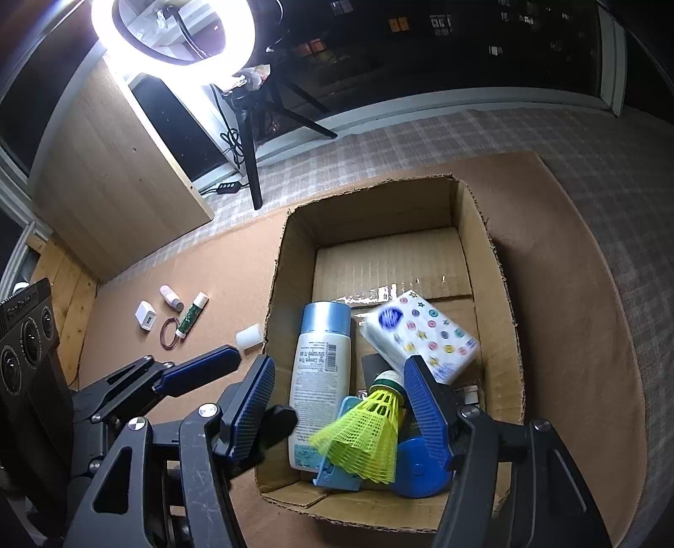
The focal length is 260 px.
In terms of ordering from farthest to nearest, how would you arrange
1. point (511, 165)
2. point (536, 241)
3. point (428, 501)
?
point (511, 165) > point (536, 241) > point (428, 501)

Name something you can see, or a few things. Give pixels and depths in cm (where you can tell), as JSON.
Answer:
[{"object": "white bottle", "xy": [319, 379], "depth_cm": 19.2}, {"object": "ring light", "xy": [172, 30]}, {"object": "brown mat", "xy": [194, 269], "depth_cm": 37.9}, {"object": "yellow shuttlecock", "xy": [366, 434], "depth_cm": 14.1}]

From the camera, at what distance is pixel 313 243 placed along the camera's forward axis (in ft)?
0.921

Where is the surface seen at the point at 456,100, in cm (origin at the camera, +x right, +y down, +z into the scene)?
(21.6, -35.0, 34.2)

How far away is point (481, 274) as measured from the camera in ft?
0.597

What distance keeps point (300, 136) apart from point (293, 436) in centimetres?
48.0

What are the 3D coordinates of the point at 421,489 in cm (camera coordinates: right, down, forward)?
(5.8, 13.9, 13.6)

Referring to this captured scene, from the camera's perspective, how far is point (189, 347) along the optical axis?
1.014ft

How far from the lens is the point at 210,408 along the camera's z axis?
76 millimetres

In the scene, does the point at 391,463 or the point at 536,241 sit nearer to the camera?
the point at 391,463

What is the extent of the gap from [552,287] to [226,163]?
1.986 ft

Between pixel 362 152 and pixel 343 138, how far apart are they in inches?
2.82

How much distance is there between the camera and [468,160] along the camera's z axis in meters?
0.277

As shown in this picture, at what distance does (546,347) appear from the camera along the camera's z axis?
162 millimetres

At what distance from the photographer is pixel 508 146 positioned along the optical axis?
0.269 m

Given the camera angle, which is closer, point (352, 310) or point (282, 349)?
point (282, 349)

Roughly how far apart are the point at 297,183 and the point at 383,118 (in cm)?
20.3

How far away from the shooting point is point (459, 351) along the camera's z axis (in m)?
0.163
